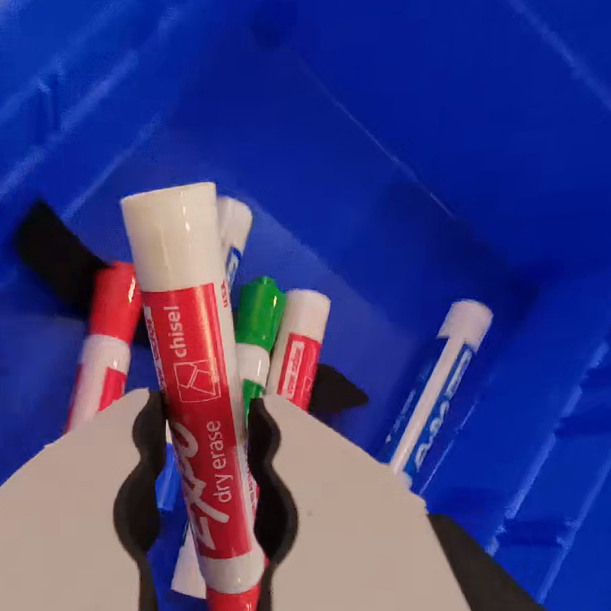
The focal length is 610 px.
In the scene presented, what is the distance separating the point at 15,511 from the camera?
81 millimetres

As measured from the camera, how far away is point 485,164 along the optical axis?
290 mm

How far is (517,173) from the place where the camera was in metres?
0.29

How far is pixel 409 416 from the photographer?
0.25 m

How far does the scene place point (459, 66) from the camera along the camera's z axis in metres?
0.27

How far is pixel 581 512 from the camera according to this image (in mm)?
196
